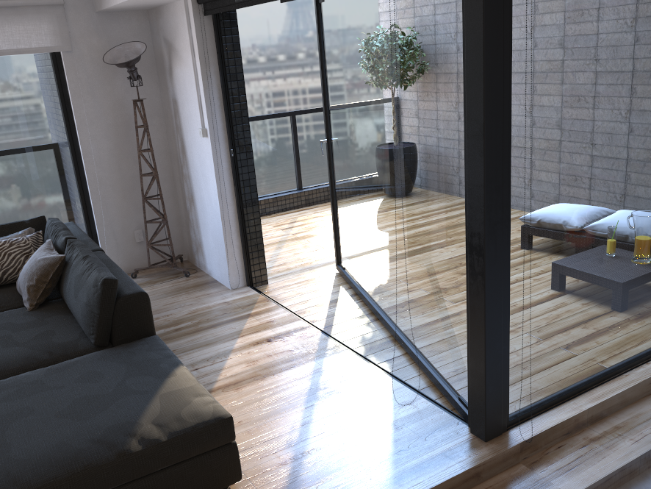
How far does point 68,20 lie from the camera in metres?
4.88

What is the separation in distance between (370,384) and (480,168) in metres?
1.40

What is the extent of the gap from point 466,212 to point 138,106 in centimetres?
323

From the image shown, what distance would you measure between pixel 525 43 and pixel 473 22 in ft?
0.88

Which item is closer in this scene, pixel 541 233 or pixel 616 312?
pixel 541 233

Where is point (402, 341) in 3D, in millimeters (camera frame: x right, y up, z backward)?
(448, -566, -3782)

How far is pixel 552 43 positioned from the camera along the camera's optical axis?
2552 millimetres

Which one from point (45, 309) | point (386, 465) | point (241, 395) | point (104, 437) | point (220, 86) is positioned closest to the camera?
point (104, 437)

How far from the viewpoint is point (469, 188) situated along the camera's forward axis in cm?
255

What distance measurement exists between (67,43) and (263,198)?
9.01 feet

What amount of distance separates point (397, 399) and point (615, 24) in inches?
76.6

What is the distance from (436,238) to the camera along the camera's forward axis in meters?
3.09

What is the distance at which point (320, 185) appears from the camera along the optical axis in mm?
7559

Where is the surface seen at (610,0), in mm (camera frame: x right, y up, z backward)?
(1166, 996, -2669)

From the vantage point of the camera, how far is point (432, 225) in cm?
311

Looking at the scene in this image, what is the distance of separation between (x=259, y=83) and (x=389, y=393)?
132 ft

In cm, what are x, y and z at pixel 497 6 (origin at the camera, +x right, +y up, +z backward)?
(61, 84, -232)

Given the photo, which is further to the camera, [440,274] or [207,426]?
[440,274]

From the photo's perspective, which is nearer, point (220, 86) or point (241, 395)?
point (241, 395)

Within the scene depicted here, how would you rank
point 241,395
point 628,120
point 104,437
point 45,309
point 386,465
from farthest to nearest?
point 45,309, point 241,395, point 628,120, point 386,465, point 104,437

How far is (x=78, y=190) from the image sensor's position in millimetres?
5227

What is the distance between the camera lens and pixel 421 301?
3417mm

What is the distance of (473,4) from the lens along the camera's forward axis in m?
2.33
